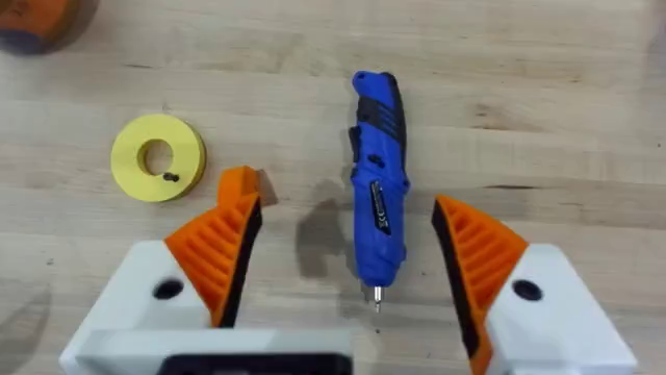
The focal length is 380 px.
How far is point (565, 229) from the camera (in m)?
0.386
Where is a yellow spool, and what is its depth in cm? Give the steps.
Position in the image: (147, 186)
Edges: (111, 158), (205, 158)
Apparent size = 205 − 111 = 94 px
Physical size ≈ 9.2 cm
Distance from the camera = focal length × physical size ÷ apparent size = 380 × 9.2 ÷ 94 = 37.2 cm
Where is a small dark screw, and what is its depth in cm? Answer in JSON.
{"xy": [170, 177], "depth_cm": 36.5}
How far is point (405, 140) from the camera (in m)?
0.368
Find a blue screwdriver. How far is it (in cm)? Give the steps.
Position in the image: (378, 134)
Edges: (375, 73), (385, 287)
Apparent size = √((385 − 375)² + (287 − 73)²) = 214 px
Physical size ≈ 20.1 cm
Distance from the camera = focal length × physical size ÷ apparent size = 380 × 20.1 ÷ 214 = 35.7 cm
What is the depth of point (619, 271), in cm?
38.1
